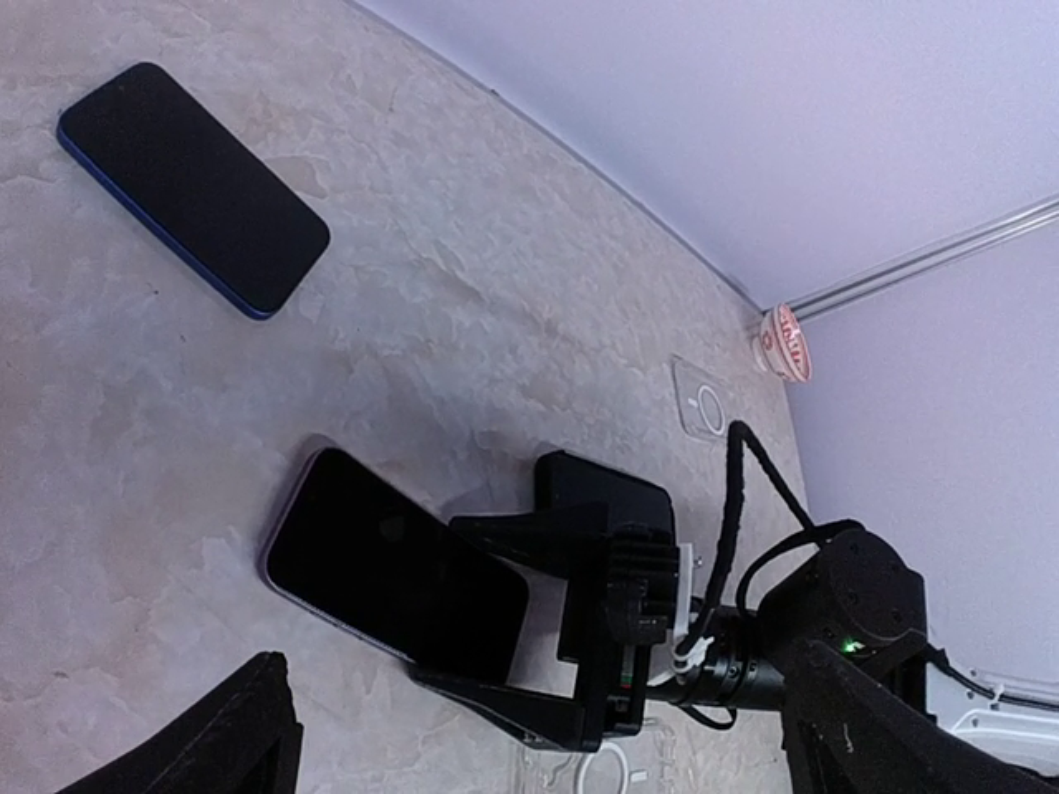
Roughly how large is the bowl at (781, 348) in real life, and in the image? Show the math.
Actual span ≈ 9.8 cm
Edge pixels: (768, 311), (791, 381)
Span in pixels = √((791 − 768)² + (381 − 311)²) = 74 px
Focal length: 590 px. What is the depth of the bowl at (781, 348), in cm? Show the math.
Depth = focal length × actual span ÷ span in pixels = 590 × 9.8 ÷ 74 = 78.1 cm
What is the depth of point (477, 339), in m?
0.360
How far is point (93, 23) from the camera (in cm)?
20.4
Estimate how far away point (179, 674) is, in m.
0.176
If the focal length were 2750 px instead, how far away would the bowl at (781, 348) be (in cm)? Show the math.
Depth = focal length × actual span ÷ span in pixels = 2750 × 9.8 ÷ 74 = 364.2 cm
